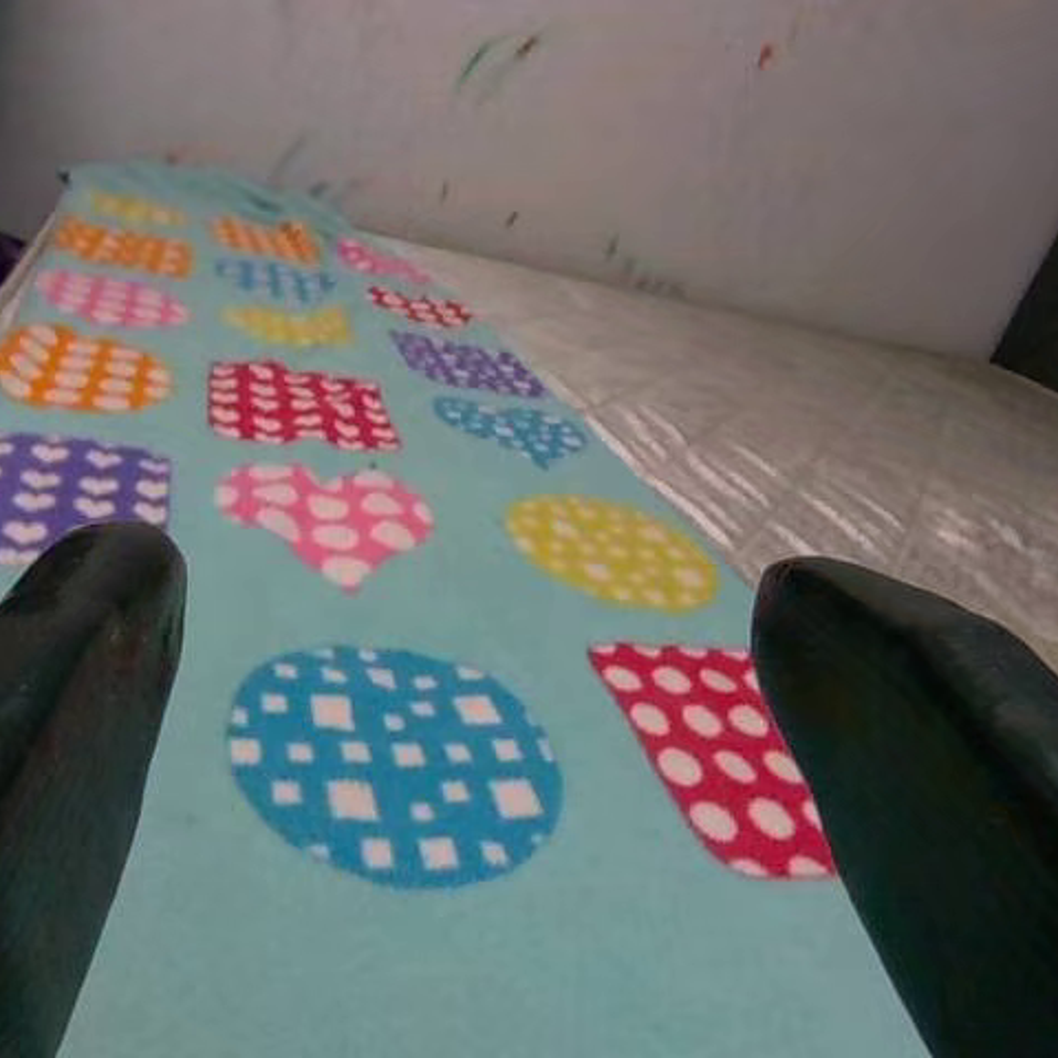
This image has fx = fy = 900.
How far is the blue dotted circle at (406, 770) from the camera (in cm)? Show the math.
True size ≈ 12.6 cm
Edge pixels: (230, 726), (559, 808)
Apparent size = √((559 − 230)² + (808 − 726)²) = 339 px
Depth = focal length × true size ÷ apparent size = 900 × 12.6 ÷ 339 = 33.5 cm
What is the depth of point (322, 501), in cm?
51.1
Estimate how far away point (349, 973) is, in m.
0.252
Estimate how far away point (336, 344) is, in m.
0.770
